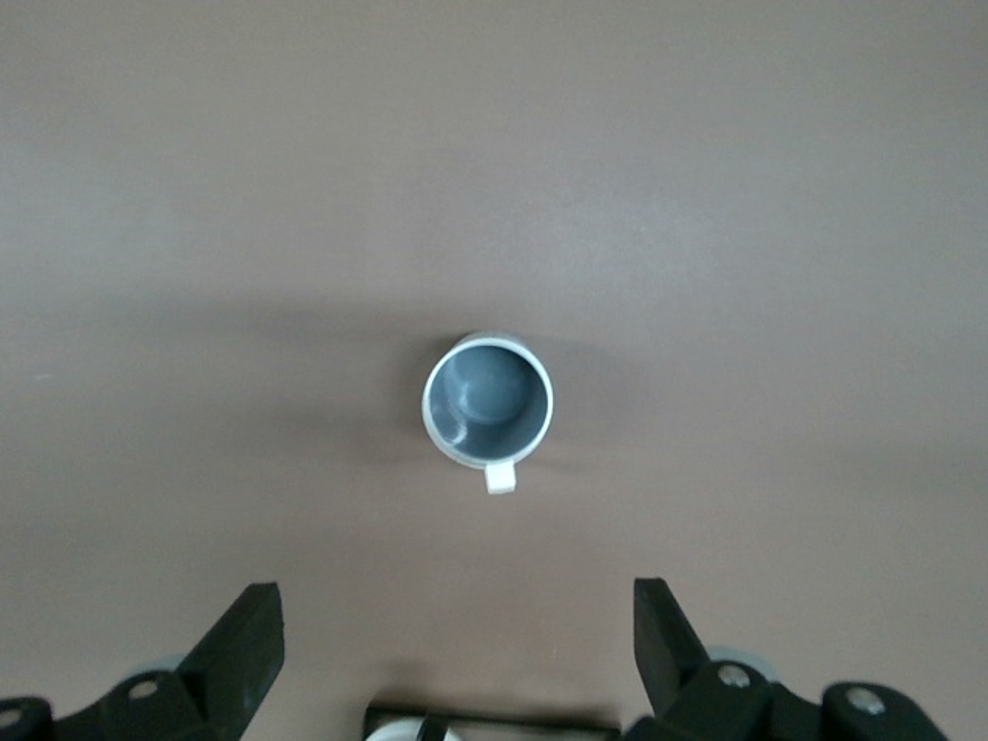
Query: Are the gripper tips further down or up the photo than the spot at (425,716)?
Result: up
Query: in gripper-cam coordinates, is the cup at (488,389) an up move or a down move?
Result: up
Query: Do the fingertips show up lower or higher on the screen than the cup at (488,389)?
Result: lower
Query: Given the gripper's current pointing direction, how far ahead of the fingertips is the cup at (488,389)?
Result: 12.3 in
